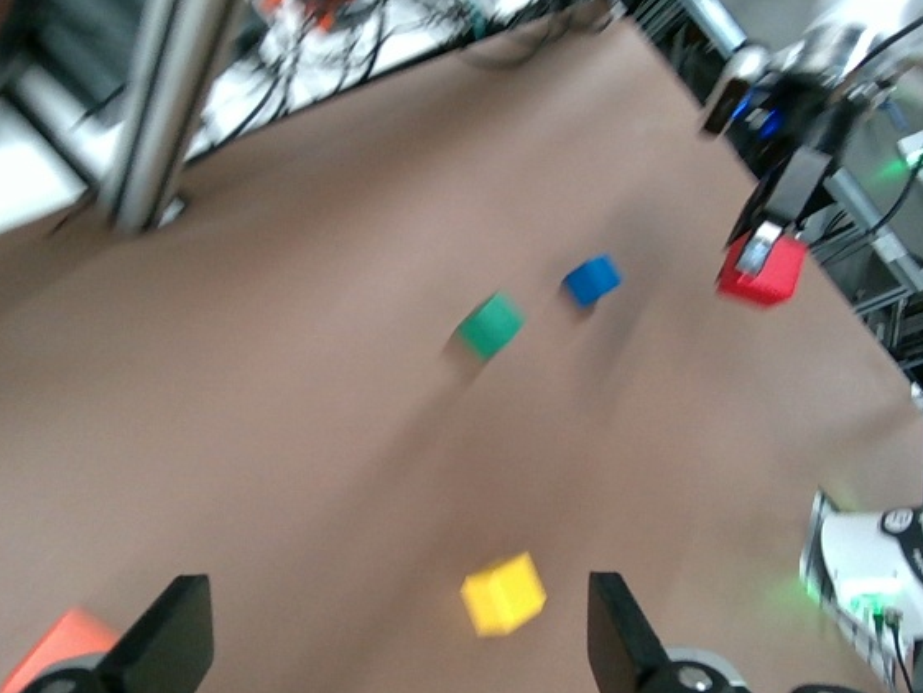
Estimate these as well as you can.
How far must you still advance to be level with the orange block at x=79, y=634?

23 centimeters

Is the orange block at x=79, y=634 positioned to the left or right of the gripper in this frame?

Left

